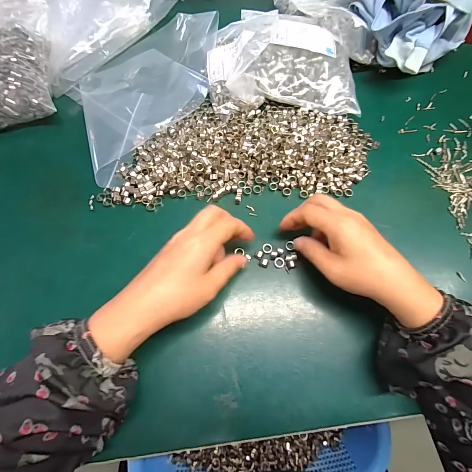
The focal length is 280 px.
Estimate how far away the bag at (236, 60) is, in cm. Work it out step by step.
Opposite edges: (243, 10), (226, 114)
Real size: about 14.5 cm
Size in the image = sqrt((243 - 226)^2 + (114 - 10)^2) = 105 px
Distance = focal length * real size / size in the image = 280 * 14.5 / 105 = 38.7 cm
